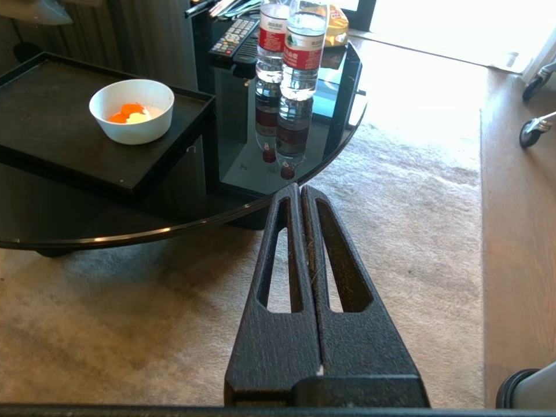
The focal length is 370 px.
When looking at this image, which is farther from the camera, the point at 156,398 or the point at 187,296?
the point at 187,296

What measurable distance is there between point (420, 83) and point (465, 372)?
1.245 m

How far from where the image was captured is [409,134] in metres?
1.386

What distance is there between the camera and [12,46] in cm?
72.4

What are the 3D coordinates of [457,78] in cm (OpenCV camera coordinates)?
(81.5, -59.1, 169.3)

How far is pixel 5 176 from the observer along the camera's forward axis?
497 mm

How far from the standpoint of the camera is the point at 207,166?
0.539m

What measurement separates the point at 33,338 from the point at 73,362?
110 mm

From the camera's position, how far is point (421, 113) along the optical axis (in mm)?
1479

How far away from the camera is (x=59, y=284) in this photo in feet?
2.839

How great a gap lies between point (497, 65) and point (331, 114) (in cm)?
161.3

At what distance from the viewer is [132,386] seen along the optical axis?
73.2 centimetres

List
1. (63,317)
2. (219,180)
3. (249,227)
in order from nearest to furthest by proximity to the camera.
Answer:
(219,180) < (63,317) < (249,227)

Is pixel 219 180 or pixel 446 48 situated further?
pixel 446 48

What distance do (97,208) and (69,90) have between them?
0.952 ft

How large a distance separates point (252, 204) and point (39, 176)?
0.296 m

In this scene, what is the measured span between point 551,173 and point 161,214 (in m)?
1.397

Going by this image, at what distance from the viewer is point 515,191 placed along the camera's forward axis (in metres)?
1.231

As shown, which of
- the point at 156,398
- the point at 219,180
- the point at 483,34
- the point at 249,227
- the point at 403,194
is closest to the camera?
the point at 219,180

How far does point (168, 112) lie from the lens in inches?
21.42

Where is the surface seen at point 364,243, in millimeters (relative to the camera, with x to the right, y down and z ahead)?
(240, 97, 1033)

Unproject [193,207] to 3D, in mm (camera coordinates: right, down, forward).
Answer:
(-111, -2, 484)

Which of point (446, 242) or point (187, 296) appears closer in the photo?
point (187, 296)
